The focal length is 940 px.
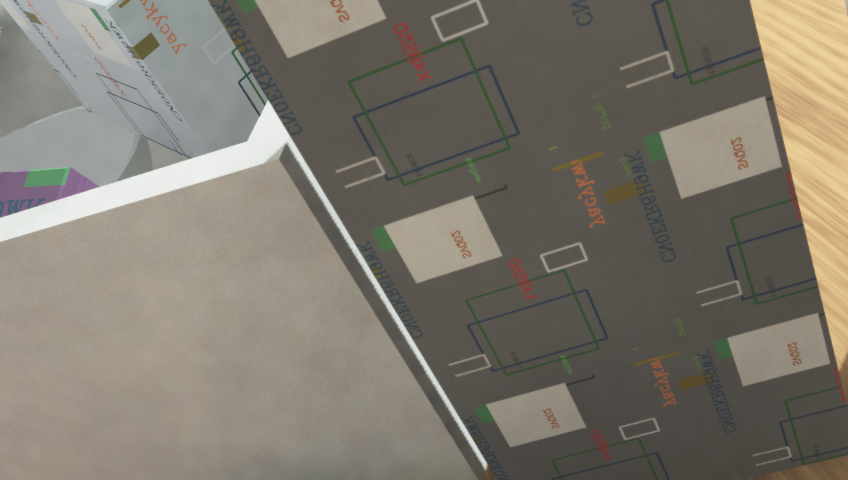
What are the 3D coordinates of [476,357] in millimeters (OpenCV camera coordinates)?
(12, 26, 211)

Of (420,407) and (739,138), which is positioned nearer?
(739,138)

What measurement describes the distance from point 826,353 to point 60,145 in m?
0.399

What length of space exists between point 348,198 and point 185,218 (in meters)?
0.051

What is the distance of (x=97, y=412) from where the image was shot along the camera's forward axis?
270 millimetres

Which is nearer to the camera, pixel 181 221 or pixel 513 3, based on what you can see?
pixel 513 3

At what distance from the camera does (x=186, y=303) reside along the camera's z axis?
0.235m

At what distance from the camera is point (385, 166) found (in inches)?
7.10

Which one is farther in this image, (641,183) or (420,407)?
(420,407)

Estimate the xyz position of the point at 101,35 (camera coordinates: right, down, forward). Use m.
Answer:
(-0.115, -0.073, 0.335)

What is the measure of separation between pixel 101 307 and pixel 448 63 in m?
0.124

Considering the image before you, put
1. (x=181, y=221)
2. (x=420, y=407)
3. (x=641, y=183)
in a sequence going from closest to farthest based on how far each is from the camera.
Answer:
(x=641, y=183) → (x=181, y=221) → (x=420, y=407)

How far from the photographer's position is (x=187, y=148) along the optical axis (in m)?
0.369

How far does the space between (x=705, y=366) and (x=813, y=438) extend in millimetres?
38

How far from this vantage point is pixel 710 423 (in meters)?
0.222

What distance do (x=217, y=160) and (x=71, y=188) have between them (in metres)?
0.100

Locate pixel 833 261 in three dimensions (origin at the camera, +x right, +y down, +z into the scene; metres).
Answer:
(0.121, 0.006, 0.277)

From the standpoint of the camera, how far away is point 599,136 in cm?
17.5

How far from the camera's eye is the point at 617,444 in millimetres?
228

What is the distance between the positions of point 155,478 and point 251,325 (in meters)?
0.083

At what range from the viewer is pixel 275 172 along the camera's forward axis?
0.668 feet

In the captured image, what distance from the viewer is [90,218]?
8.69 inches

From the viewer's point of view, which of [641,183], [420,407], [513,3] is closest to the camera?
[513,3]
